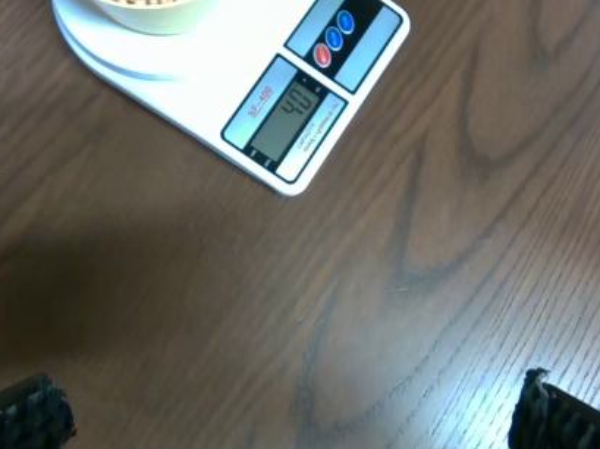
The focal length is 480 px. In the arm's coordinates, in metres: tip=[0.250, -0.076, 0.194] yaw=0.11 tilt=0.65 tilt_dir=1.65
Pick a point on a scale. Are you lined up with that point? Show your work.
Scale: at (258, 81)
Spot straight below the gripper: (284, 360)
Gap right in the image ~ -0.018 m
Gap up in the image ~ 0.172 m
Image right, in the arm's axes = (cos(yaw), sin(yaw)) = (cos(0.11), sin(0.11)) = (0.994, 0.110)
Image up, in the arm's axes = (-sin(yaw), cos(yaw)) = (-0.110, 0.994)
Move = gap right * image right + gap up * image up = -0.018 * (0.994, 0.110) + 0.172 * (-0.110, 0.994) = (-0.037, 0.169) m
New position = tip + move = (0.250, -0.076) + (-0.037, 0.169) = (0.213, 0.093) m
Length of the move = sqrt((-0.037)**2 + 0.169**2) = 0.173 m
Lined up (within 0.02 m)? 0.173 >= 0.02, so no
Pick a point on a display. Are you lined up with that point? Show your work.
Display: at (295, 107)
Spot straight below the gripper: (284, 360)
Gap right in the image ~ 0.005 m
Gap up in the image ~ 0.156 m
Image right, in the arm's axes = (cos(yaw), sin(yaw)) = (cos(0.11), sin(0.11)) = (0.994, 0.110)
Image up, in the arm's axes = (-sin(yaw), cos(yaw)) = (-0.110, 0.994)
Move = gap right * image right + gap up * image up = 0.005 * (0.994, 0.110) + 0.156 * (-0.110, 0.994) = (-0.012, 0.156) m
New position = tip + move = (0.250, -0.076) + (-0.012, 0.156) = (0.238, 0.080) m
Length of the move = sqrt((-0.012)**2 + 0.156**2) = 0.156 m
Lined up (within 0.02 m)? 0.156 >= 0.02, so no
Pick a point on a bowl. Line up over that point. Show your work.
Bowl: at (162, 19)
Spot straight below the gripper: (284, 360)
Gap right in the image ~ -0.068 m
Gap up in the image ~ 0.179 m
Image right, in the arm's axes = (cos(yaw), sin(yaw)) = (cos(0.11), sin(0.11)) = (0.994, 0.110)
Image up, in the arm's axes = (-sin(yaw), cos(yaw)) = (-0.110, 0.994)
Move = gap right * image right + gap up * image up = -0.068 * (0.994, 0.110) + 0.179 * (-0.110, 0.994) = (-0.087, 0.170) m
New position = tip + move = (0.250, -0.076) + (-0.087, 0.170) = (0.163, 0.094) m
Length of the move = sqrt((-0.087)**2 + 0.170**2) = 0.191 m
Lined up before the move (within 0.02 m)? 0.191 >= 0.02, so no
